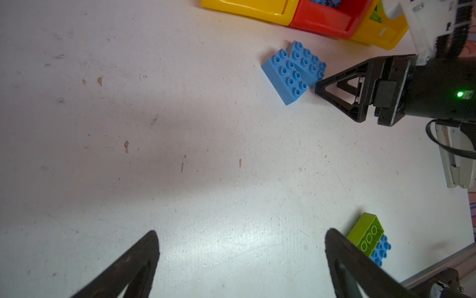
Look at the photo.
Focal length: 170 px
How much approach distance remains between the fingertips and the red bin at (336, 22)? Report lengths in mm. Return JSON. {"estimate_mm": 235}
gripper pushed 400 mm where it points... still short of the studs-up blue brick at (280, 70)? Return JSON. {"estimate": false}
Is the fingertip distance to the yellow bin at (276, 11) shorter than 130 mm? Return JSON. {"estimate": false}
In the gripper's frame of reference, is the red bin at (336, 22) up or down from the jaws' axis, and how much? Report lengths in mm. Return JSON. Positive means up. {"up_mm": 130}
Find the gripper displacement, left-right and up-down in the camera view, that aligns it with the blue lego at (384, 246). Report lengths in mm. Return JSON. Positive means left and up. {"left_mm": -231, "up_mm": -164}
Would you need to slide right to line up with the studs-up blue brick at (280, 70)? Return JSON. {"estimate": true}
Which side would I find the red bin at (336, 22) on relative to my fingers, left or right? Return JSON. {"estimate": "right"}
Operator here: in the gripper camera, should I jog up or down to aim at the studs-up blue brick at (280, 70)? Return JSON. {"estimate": "up"}
